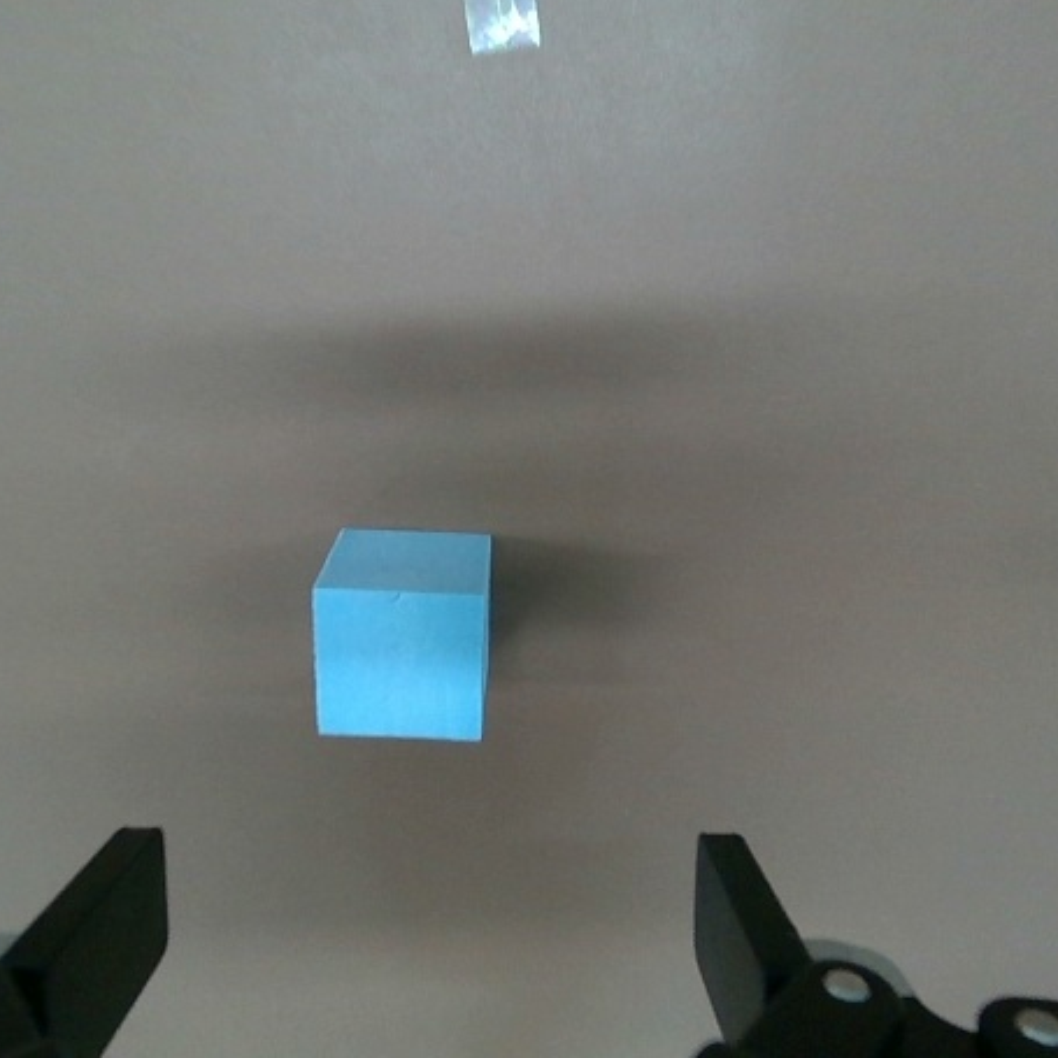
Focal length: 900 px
the blue block at (398, 594) how wide
Report lengths in cm. Reply in plain English.
Answer: Looks like 5.9 cm.
